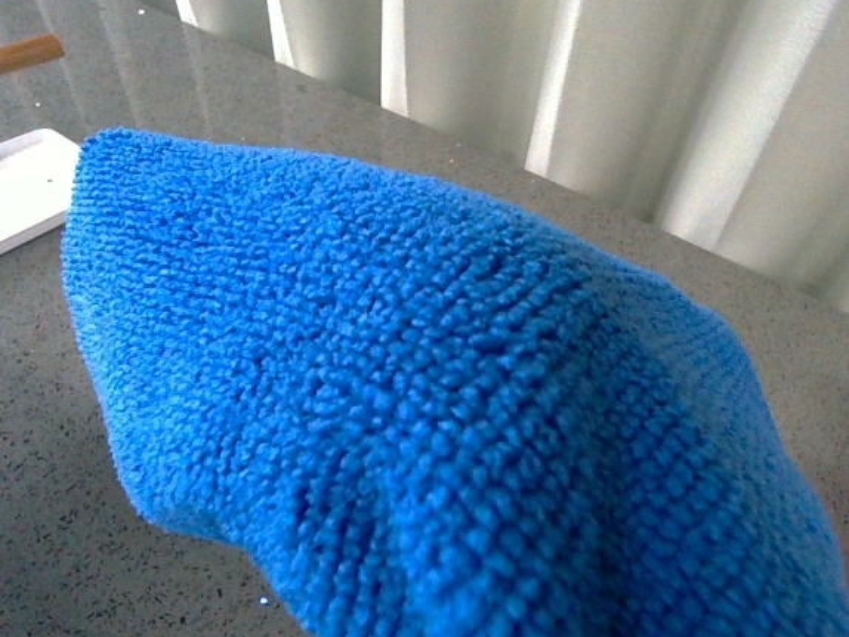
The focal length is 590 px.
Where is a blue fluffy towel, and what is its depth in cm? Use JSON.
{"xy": [484, 448], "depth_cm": 6.1}
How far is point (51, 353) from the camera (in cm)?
35.5
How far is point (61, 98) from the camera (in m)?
0.559
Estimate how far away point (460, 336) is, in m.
0.067
